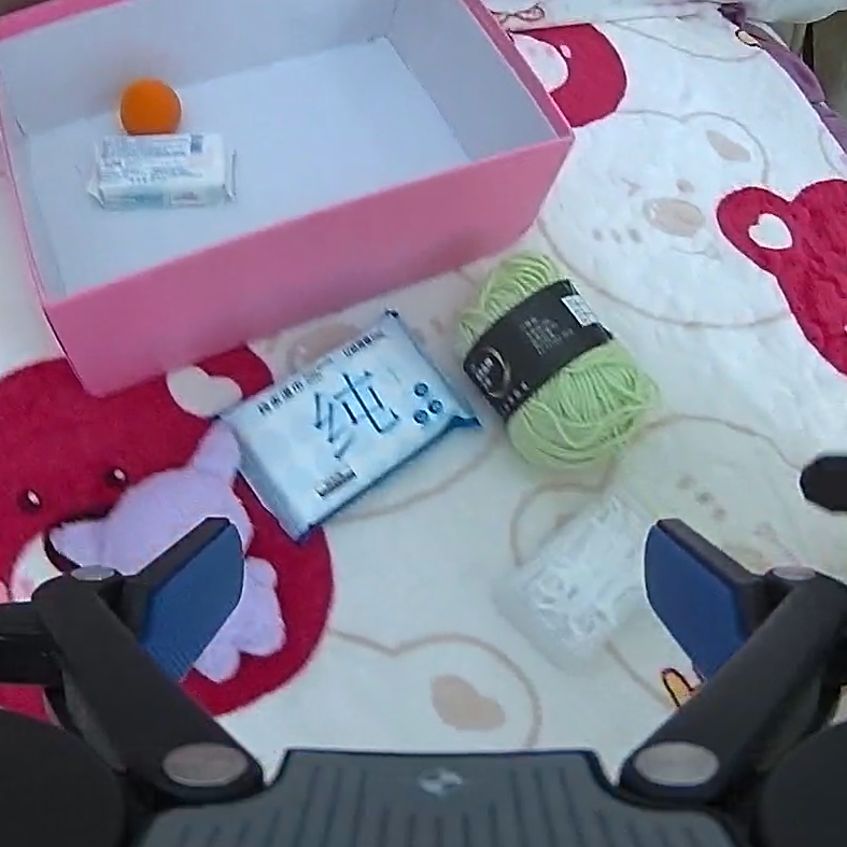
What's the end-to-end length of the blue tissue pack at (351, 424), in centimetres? Looks like 12.2 centimetres.
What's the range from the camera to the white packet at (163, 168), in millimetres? The depth is 464 millimetres.
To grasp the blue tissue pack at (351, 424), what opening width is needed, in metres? Best guess: 0.074 metres.
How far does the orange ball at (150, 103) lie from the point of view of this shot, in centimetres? 46.7 centimetres, roughly.
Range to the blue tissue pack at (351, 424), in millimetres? 426 millimetres from the camera.
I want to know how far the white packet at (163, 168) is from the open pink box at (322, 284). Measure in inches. roughly 5.3 inches
